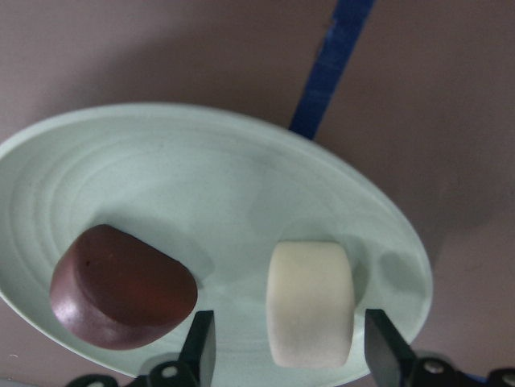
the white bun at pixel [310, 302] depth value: 5.8 inches
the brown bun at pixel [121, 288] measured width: 2.3 inches
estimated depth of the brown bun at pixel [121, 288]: 6.1 inches
